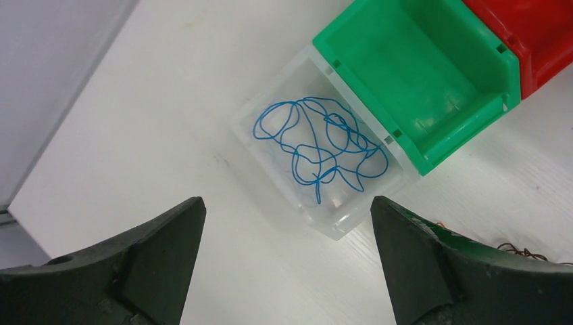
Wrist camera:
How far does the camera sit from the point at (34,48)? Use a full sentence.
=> Along the camera's viewing axis, the point at (34,48) is 377 mm out.
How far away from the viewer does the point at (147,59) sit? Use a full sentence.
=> From where the picture was taken, the point at (147,59) is about 419 mm away.
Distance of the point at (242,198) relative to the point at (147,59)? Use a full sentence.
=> The 3D distance between the point at (147,59) and the point at (242,198) comes to 243 mm.
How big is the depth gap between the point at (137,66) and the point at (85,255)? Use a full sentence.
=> In this image, the point at (137,66) is behind the point at (85,255) by roughly 347 mm.
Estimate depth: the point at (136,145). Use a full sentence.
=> The camera's distance to the point at (136,145) comes out to 432 mm.
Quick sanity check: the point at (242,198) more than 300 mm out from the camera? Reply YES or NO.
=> YES
